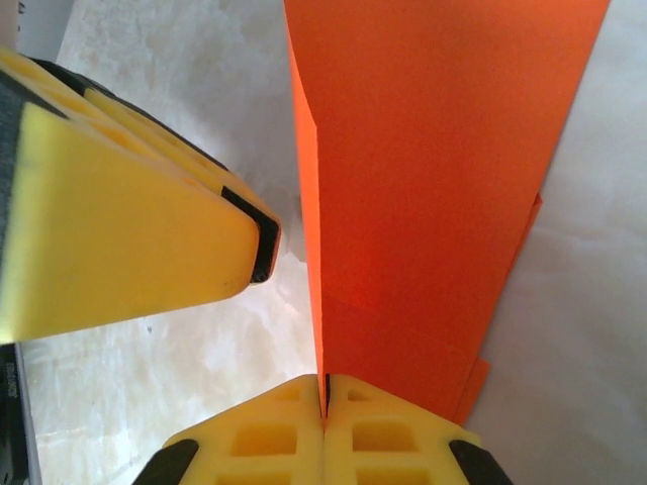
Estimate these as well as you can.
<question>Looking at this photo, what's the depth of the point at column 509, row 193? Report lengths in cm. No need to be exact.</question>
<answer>The camera sees the point at column 509, row 193 at a depth of 10cm.</answer>
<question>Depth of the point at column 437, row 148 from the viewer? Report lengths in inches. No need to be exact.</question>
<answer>From the viewpoint of this photo, the point at column 437, row 148 is 4in away.</answer>
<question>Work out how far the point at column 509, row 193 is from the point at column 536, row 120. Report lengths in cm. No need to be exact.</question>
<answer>The distance of the point at column 509, row 193 from the point at column 536, row 120 is about 2cm.</answer>
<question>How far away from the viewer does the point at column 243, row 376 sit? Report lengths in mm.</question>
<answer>The point at column 243, row 376 has a depth from the camera of 153mm.</answer>
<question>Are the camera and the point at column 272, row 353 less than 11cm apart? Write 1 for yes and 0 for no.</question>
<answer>0</answer>
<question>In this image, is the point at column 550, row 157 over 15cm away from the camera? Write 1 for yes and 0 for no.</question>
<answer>0</answer>
